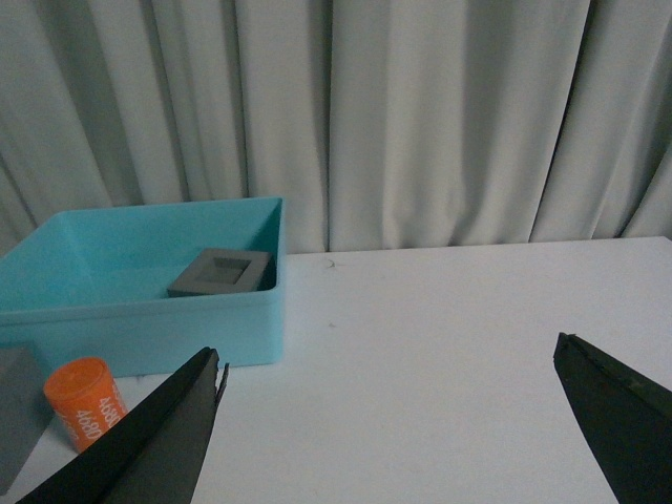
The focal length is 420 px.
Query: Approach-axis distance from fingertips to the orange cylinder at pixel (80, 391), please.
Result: Close to 15.2 centimetres.
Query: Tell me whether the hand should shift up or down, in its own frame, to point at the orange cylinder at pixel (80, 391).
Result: It's down.
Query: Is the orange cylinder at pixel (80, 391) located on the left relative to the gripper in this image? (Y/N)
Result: Y.
